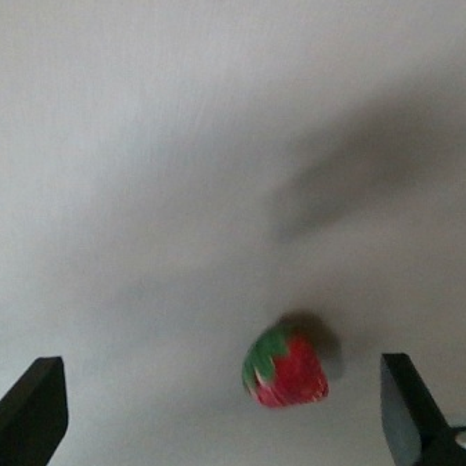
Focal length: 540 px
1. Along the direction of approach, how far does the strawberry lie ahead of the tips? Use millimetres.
57 millimetres
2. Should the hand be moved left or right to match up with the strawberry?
right
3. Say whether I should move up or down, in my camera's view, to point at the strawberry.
down
